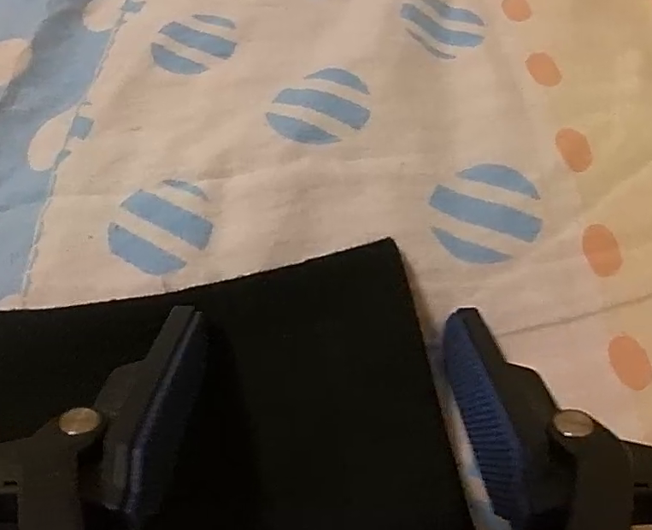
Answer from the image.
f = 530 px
What is the distance between the camera and the spot at pixel 360,109? Report lengths in mm. Reply in plain English. -> The spot at pixel 360,109 sits 148 millimetres from the camera.
i need the depth for the spot at pixel 7,423
Report lengths in mm. Reply in plain English. -> Relative to the camera, the spot at pixel 7,423 sits at a depth of 112 millimetres.
Compute the depth of the spot at pixel 29,47 in camera coordinates. Report lengths in mm. Reply in plain English. -> The spot at pixel 29,47 is at a depth of 181 millimetres.
Camera distance of the spot at pixel 355,469? Report lengths in mm. Reply in plain English. -> The spot at pixel 355,469 is at a depth of 103 millimetres.
Give the depth of the spot at pixel 137,207 relative to the camera. Report lengths in mm. Reply in plain English. -> The distance from the camera to the spot at pixel 137,207 is 142 millimetres.
